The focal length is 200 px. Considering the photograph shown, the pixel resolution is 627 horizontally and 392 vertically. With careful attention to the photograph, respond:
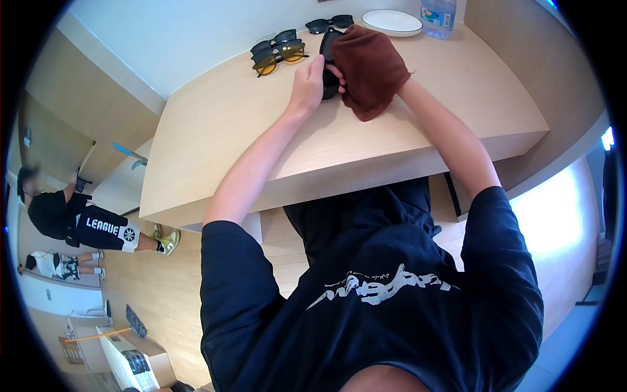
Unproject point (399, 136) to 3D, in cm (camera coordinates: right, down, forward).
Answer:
(14.4, -9.6, 30.1)

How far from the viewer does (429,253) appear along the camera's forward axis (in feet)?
1.136

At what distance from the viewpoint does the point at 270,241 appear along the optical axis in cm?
109.4

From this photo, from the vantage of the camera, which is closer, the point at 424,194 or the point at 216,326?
the point at 216,326

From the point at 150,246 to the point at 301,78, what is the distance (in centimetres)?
166.4

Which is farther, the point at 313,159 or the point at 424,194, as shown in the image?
the point at 424,194

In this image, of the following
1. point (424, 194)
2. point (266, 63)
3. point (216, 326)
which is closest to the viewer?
point (216, 326)

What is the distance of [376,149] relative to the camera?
303 mm

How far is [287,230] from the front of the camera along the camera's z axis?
111.3cm

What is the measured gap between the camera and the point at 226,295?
220mm

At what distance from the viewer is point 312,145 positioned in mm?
331

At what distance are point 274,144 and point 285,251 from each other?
34.97 inches

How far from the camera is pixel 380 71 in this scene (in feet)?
0.828

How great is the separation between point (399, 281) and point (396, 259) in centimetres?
8.3

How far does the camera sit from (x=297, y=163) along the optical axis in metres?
0.328

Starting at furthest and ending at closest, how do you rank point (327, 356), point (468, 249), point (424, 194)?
point (424, 194)
point (468, 249)
point (327, 356)

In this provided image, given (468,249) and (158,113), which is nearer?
(468,249)

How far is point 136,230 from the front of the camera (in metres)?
0.903

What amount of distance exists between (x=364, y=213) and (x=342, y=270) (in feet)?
0.543

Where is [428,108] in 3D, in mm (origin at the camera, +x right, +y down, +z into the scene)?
(172, -128, 242)

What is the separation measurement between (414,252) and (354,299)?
179 mm

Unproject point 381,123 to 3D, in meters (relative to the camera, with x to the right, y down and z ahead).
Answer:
(0.119, -0.123, 0.316)

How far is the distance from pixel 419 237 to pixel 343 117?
287 millimetres
